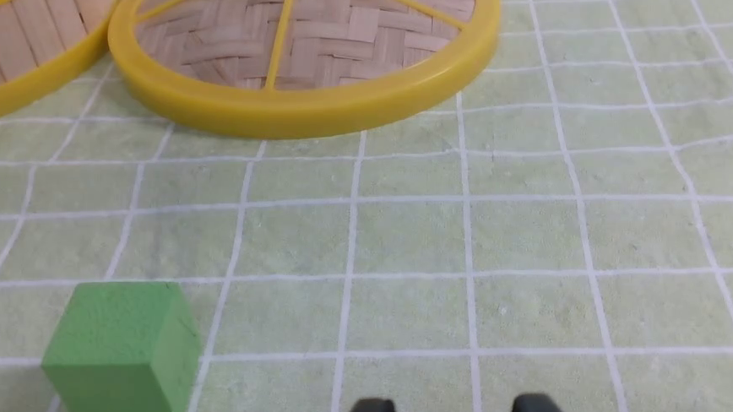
What's the length of the vector from point <415, 193> to the green cube at <117, 352>? Measure in metres. Leave out the unit. Answer: 0.154
Is the green cube at <117, 352> nearer than 0.1 meters to the camera or not? Answer: no
What's the z-distance of point <607, 197> from the camera? Measure in metres. Leave out the unit. Answer: 0.337
